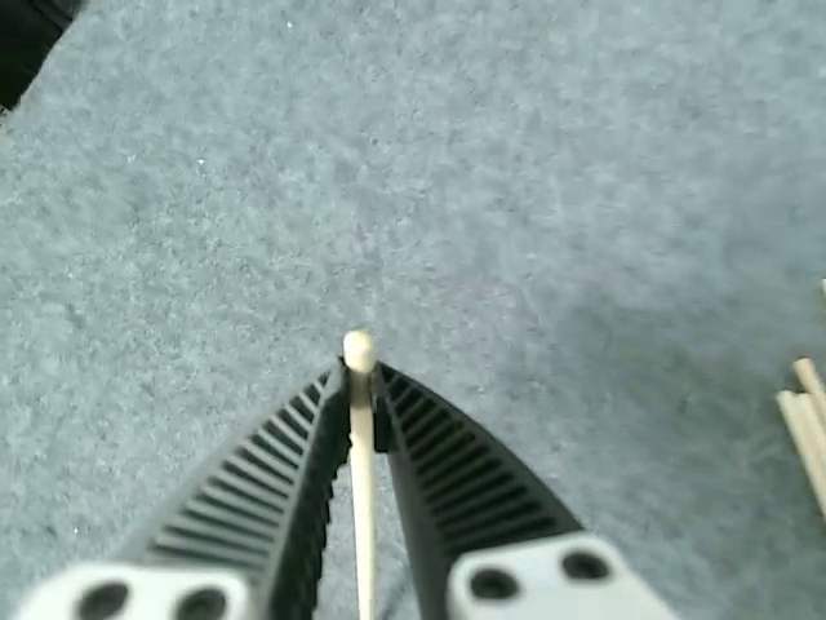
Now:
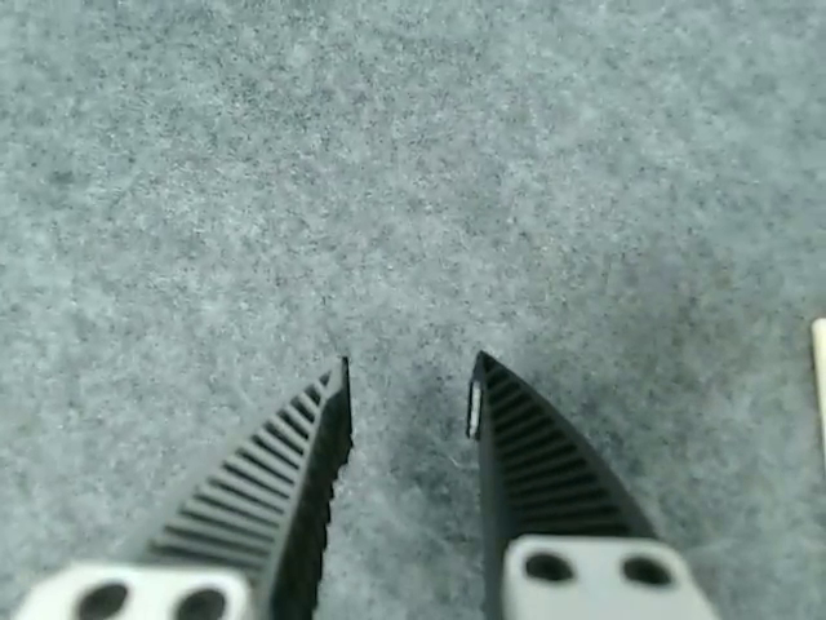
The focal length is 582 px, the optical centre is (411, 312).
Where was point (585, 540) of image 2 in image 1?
on the gripper
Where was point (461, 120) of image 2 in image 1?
[484, 322]
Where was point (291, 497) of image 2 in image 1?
on the gripper
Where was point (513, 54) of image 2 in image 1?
[505, 264]
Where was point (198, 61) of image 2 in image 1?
[310, 337]
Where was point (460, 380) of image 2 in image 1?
hidden
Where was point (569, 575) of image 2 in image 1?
on the gripper
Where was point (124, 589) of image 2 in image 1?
on the gripper
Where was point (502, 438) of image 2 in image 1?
on the gripper
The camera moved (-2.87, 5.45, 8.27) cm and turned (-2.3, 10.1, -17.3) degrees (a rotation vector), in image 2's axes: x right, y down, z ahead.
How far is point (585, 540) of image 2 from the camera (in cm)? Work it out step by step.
In image 1: it moves with the camera, so can't triangulate
Estimated depth ≈ 7.8 cm
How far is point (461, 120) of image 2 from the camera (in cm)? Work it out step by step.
In image 1: (484, 322)
Lens distortion: small
Without the rotation = (484, 322) rotated by (2.3, -10.1, 17.3) degrees = (380, 305)
Parallax in y = 305 − 120 = 185 px
Pixels from centre = 305 − 312 = -7 px
Depth = (focal length × move down − pixels from centre × move ahead) ÷ parallax = (582 × 5.45 − (-7) × 8.27) ÷ 185 = (3171.9 − (-57.89)) ÷ 185 = 3229.79 ÷ 185 = 17.5 cm
